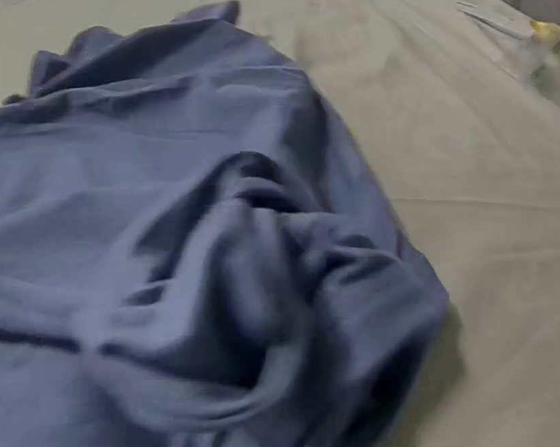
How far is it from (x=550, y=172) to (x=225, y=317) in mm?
235

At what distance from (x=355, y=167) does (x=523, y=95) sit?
23.5cm

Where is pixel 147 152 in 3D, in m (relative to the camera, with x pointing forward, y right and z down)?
(0.185, -0.065, -0.037)

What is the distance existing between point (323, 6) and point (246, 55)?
9.66 inches

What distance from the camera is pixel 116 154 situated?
0.605 ft

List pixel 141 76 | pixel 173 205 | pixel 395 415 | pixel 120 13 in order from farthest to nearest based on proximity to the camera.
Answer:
1. pixel 120 13
2. pixel 141 76
3. pixel 173 205
4. pixel 395 415

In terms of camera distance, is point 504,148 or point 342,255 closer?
point 342,255

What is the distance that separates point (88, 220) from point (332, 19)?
348 mm

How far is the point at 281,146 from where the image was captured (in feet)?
0.546

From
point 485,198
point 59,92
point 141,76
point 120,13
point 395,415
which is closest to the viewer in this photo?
point 395,415

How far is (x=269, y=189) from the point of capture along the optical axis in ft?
0.456

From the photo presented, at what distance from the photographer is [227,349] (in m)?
0.097

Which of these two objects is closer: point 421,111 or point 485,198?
point 485,198

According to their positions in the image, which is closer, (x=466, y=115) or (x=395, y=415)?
(x=395, y=415)

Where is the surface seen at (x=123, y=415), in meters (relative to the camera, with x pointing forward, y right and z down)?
(0.099, -0.047, 0.057)

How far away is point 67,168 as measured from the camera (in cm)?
17.8

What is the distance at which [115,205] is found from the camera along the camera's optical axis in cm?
15.4

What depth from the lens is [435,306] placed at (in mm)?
119

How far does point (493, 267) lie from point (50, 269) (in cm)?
18.9

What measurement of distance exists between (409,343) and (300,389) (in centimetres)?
3.9

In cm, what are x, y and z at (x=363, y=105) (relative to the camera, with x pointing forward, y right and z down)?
(24.3, 5.4, -7.8)

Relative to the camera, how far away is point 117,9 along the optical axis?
43.7 centimetres

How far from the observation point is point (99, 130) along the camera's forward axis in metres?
0.202
